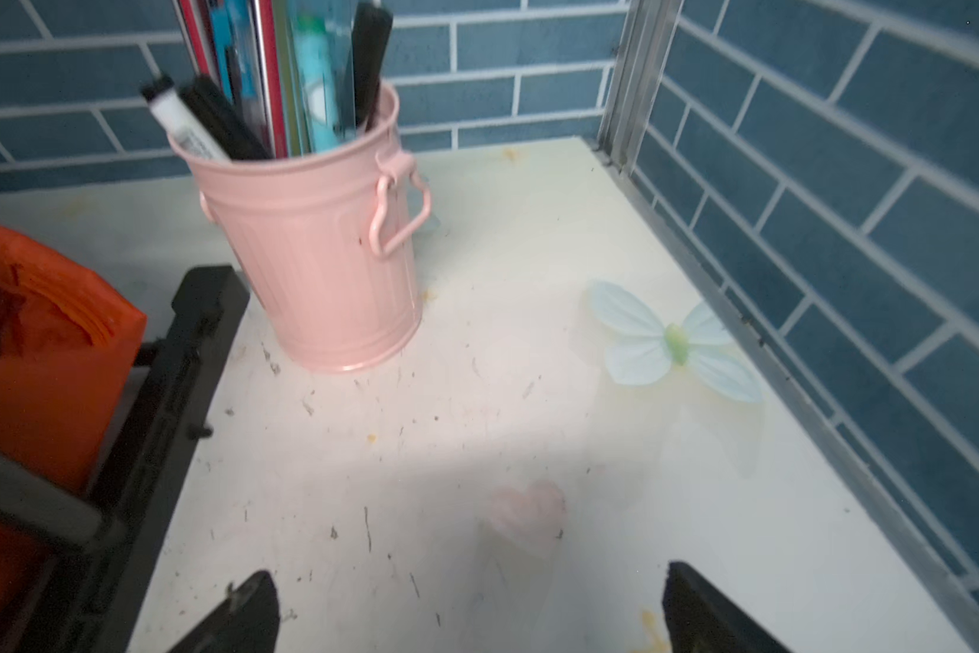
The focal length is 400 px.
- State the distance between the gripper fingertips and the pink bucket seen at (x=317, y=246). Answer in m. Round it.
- Distance from the fingertips to the pink bucket seen at (x=317, y=246): 0.14 m.
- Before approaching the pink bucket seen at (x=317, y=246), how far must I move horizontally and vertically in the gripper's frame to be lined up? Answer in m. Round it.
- You'd move 0.06 m left and 0.05 m up.
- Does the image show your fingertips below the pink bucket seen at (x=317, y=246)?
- Yes.
